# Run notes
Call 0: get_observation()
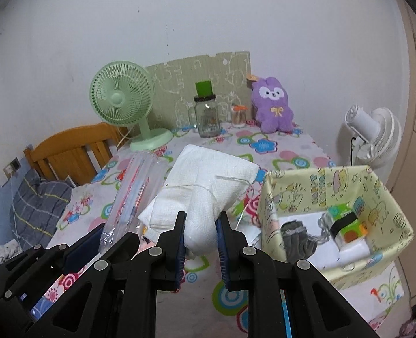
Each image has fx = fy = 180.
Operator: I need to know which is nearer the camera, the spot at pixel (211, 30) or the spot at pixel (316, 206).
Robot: the spot at pixel (316, 206)
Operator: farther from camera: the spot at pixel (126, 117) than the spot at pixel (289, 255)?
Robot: yes
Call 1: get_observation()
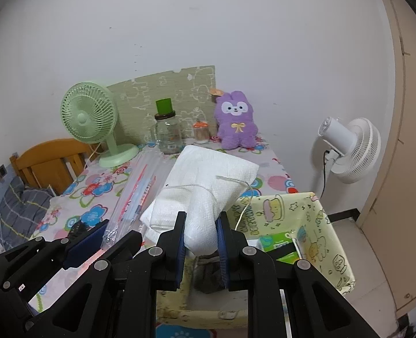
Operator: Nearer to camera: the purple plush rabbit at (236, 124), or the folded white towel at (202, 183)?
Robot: the folded white towel
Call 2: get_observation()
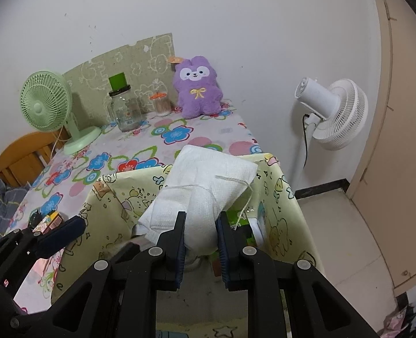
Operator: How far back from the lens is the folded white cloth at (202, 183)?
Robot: approximately 5.0 inches
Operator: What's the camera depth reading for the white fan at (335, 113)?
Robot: approximately 18.5 inches
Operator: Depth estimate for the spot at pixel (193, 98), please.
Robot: approximately 19.1 inches
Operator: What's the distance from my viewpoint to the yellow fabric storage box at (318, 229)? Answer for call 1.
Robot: approximately 7.4 inches
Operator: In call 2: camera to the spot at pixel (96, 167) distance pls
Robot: approximately 15.1 inches
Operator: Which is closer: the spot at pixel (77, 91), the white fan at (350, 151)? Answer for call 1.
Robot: the spot at pixel (77, 91)
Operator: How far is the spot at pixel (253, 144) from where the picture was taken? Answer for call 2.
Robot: approximately 14.4 inches
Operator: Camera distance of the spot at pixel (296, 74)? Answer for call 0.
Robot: approximately 22.8 inches
